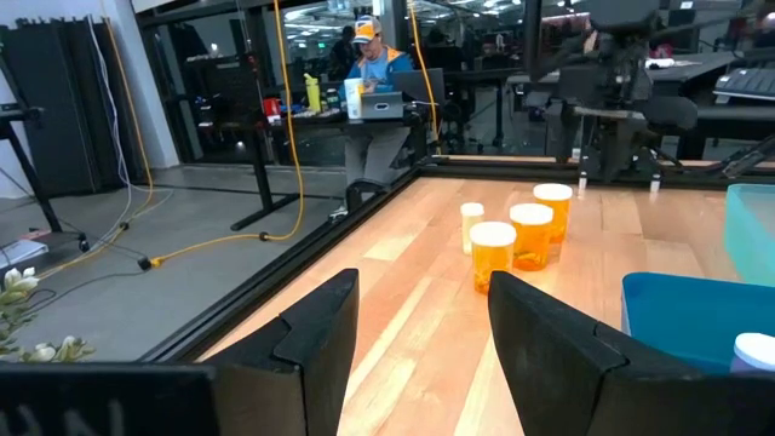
<question>What advance is still needed to bring the fingertips level with the blue bin near (687, 314)? No need to be exact.</question>
<answer>Roughly 156 millimetres.</answer>
<question>Is the white cap near (530, 213) sitting left or right of the fingertips?</question>
<answer>The answer is right.</answer>
<question>fingertips to the white cap near (530, 213), forward component along the gripper's pointing direction only? No need to be exact.</question>
<answer>About 310 millimetres, forward only.</answer>
<question>Relative to my gripper, is the blue bin near (687, 314) on the left or the right?</question>
<answer>Going by the photo, right.</answer>
